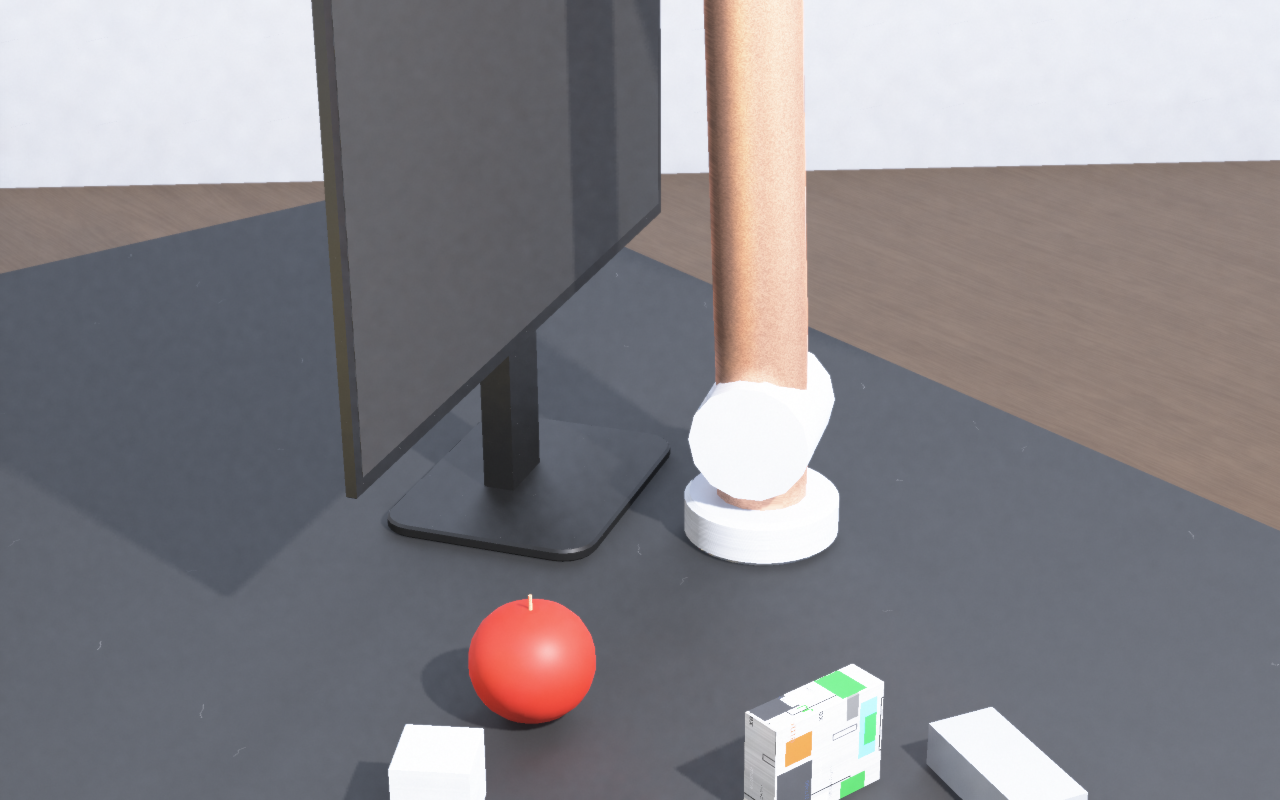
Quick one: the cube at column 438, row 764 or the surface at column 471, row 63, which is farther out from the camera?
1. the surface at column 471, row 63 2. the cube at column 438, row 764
1
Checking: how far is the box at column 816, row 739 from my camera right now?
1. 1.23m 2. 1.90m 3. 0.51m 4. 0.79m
1
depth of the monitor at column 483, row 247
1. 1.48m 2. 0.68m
1
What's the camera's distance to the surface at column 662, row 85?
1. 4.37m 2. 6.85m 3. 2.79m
1
